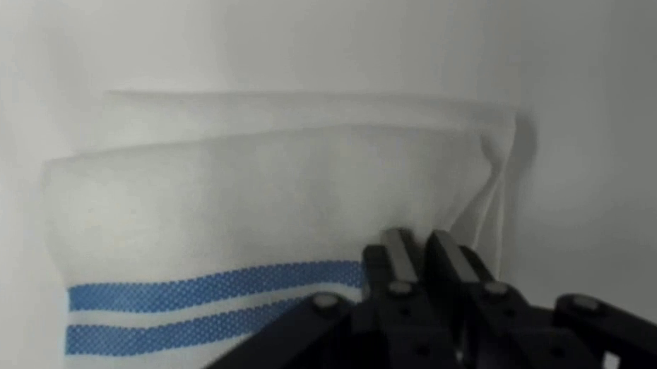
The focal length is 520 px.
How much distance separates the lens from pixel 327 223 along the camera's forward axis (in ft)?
0.615

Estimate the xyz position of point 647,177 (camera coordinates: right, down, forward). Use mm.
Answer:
(121, -3, 200)

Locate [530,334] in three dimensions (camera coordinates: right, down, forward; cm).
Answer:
(4.0, 3.0, 10.3)

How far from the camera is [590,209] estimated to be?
20.4cm

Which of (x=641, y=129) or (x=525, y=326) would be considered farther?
(x=641, y=129)

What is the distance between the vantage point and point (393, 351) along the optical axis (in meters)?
0.098

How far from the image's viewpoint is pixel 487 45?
186 mm

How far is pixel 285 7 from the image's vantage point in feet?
0.600

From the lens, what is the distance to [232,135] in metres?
0.190

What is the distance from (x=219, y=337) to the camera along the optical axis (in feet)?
0.622

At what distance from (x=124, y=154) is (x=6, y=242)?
0.072 meters

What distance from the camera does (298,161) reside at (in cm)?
18.6

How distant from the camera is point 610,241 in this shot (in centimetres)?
20.7

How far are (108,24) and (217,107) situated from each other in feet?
0.155

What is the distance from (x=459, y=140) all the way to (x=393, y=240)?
4.8 cm

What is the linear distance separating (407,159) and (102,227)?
11.5 centimetres

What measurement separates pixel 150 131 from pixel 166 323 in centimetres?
7.2

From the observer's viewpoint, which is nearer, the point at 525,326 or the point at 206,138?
the point at 525,326

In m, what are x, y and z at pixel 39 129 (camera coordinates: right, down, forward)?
(-0.110, -0.021, 0.197)

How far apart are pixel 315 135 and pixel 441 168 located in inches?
1.82

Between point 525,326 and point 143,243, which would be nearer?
point 525,326
